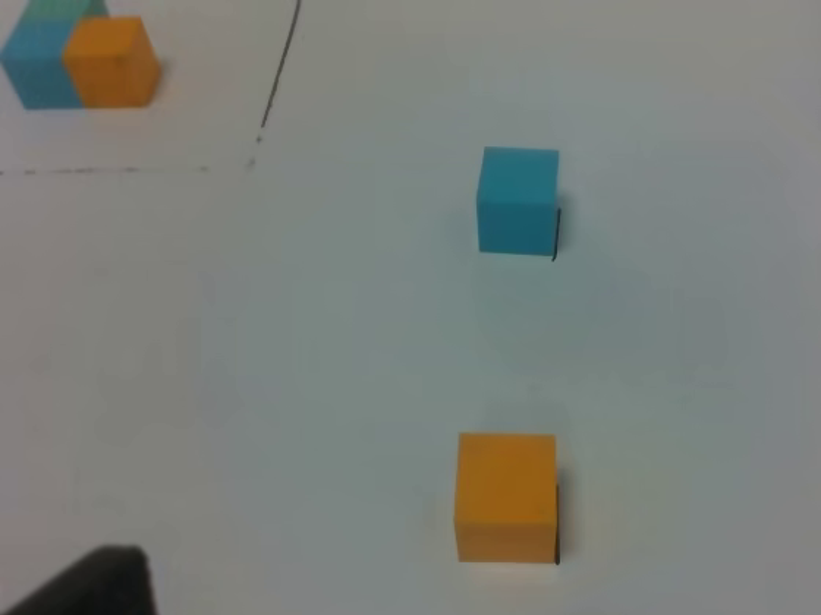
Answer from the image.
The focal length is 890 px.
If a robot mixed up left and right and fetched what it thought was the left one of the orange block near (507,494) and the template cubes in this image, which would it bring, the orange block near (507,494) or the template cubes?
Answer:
the orange block
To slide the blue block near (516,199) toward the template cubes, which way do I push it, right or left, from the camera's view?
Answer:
left
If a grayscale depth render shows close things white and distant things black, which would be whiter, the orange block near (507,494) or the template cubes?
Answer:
the orange block
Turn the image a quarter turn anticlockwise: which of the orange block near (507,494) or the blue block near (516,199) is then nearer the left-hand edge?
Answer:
the blue block
